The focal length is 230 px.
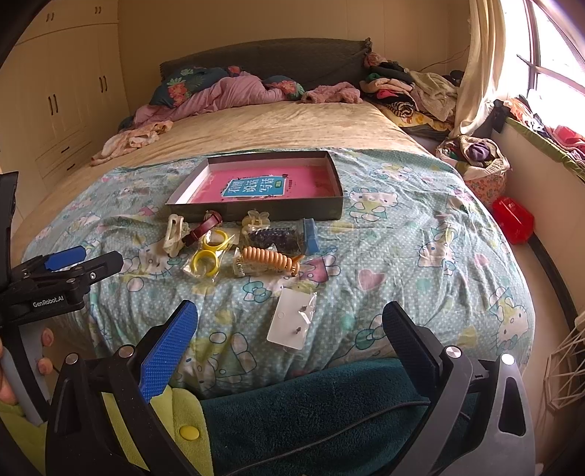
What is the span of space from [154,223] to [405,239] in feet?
1.40

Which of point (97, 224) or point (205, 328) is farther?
point (97, 224)

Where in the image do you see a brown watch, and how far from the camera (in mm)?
[204, 229], 305 mm

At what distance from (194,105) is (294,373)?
172.2cm

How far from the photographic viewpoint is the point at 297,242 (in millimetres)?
303

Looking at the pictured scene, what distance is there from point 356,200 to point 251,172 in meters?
0.25

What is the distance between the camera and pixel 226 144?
70.8 cm

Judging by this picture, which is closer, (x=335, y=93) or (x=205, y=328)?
(x=205, y=328)

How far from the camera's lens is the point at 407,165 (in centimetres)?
52.7

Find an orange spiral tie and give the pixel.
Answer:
(270, 258)

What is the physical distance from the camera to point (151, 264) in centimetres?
30.2

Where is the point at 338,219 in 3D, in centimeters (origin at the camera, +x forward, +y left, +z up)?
(35.9, -7.4, 2.9)

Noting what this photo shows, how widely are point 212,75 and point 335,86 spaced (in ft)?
3.04

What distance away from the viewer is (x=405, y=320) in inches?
3.49

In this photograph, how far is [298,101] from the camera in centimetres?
140.8

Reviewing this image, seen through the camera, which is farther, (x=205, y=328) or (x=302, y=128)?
(x=302, y=128)

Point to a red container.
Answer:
(514, 220)

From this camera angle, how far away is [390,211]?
0.36 metres

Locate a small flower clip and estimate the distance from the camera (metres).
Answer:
(255, 218), 0.336 metres

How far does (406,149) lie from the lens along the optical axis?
0.65 m

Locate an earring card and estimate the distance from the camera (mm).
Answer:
(292, 319), 232 mm

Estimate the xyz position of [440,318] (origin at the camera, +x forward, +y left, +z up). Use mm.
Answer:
(222, -181, -98)

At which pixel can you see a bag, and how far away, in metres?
(276, 238), 0.311 metres
